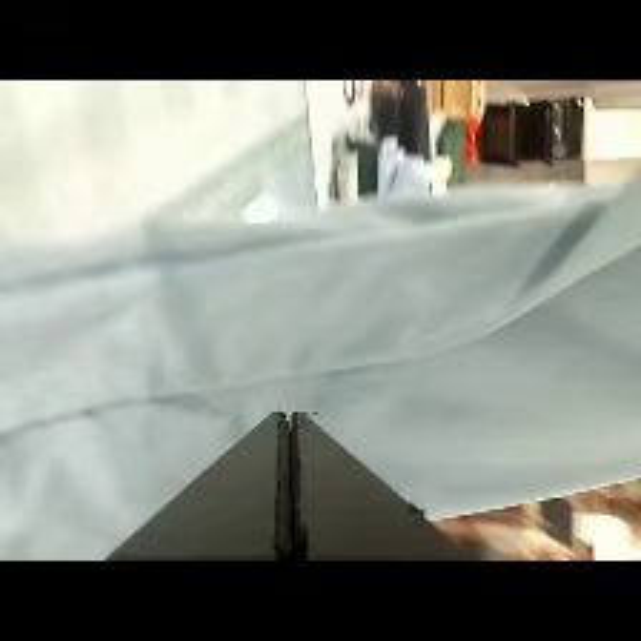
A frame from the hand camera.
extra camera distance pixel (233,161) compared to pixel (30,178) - 187 mm
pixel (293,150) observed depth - 586 mm
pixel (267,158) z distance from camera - 534 mm
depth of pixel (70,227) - 316 mm
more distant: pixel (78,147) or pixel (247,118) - pixel (247,118)
